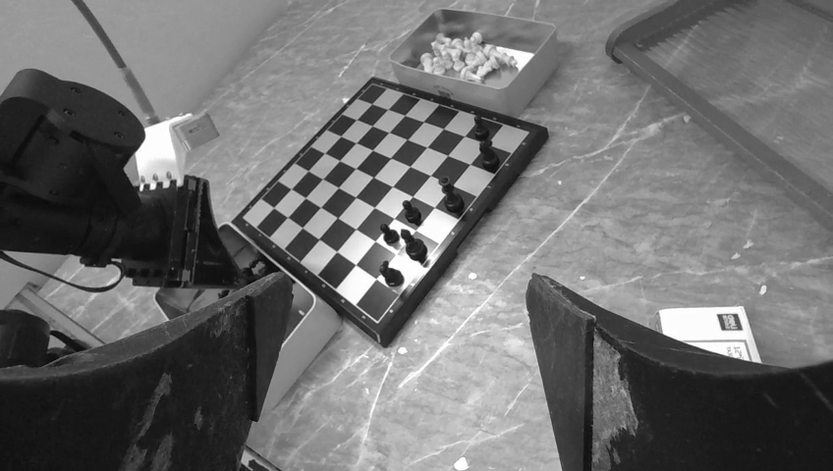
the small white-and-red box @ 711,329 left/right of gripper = right
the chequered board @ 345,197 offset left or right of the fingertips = 9 cm to the left
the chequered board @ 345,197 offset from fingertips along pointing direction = 27 cm
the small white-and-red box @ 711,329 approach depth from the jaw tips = 5 cm
